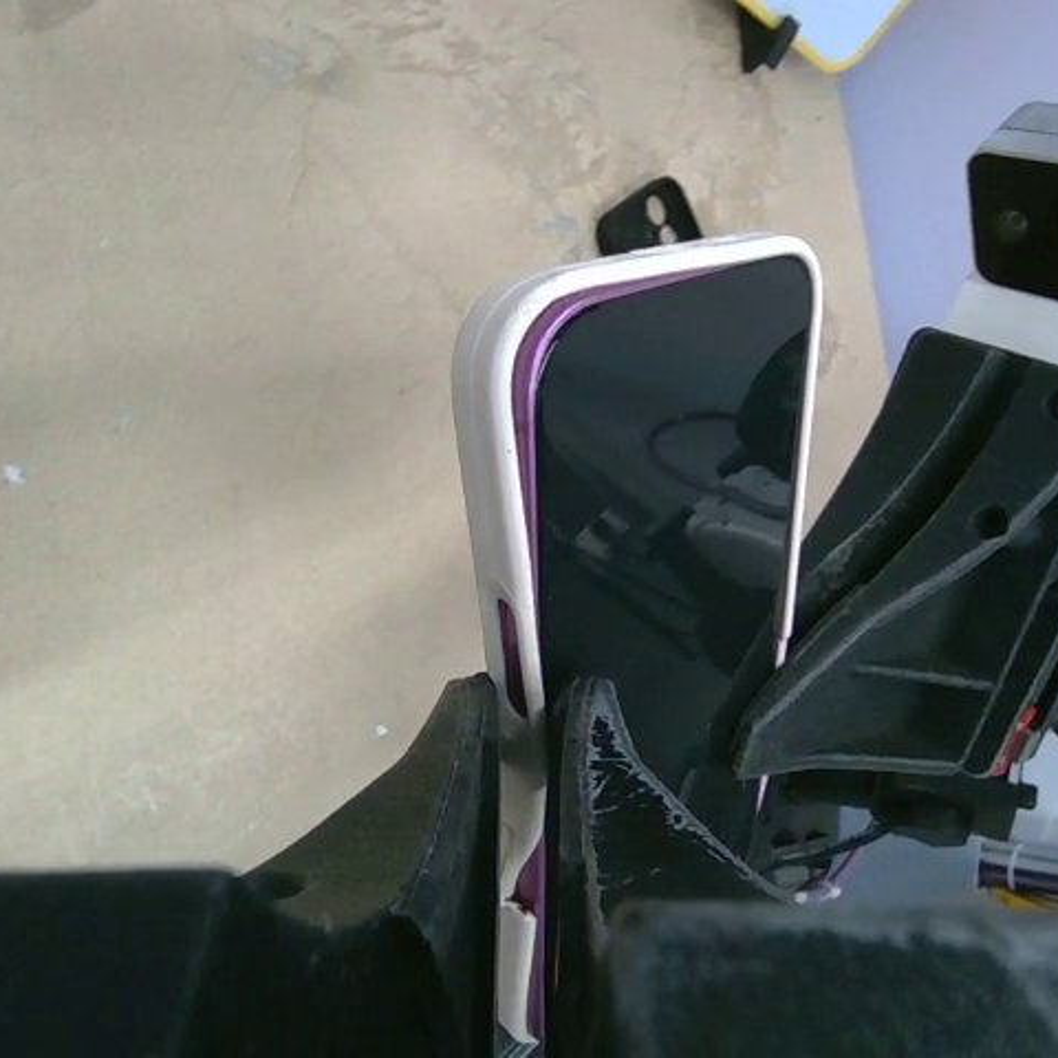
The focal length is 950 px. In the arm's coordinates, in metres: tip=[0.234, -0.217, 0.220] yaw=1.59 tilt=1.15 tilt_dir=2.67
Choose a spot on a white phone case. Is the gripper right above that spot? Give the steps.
White phone case: pixel (488, 422)
Going straight down, the gripper lands at: (64, 663)
Error right in the picture ≈ -0.027 m (measured parallel to the ground, though from here the point appears right of the landing spot)
Error up in the picture ≈ 0.037 m
Picture right, in the arm's axes = (cos(yaw), sin(yaw)) = (cos(1.59), sin(1.59)) = (-0.019, 1.000)
Picture up, in the arm's axes = (-sin(yaw), cos(yaw)) = (-1.000, -0.019)
Move = error right × picture right + error up × picture up = -0.027 × (-0.019, 1.000) + 0.037 × (-1.000, -0.019) = (-0.036, -0.028) m
New position = tip + move = (0.234, -0.217) + (-0.036, -0.028) = (0.198, -0.245) m
Distance to move = √((-0.036)² + (-0.028)²) = 0.046 m
Lined up (within 0.02 m)? 0.046 ≥ 0.02, so no
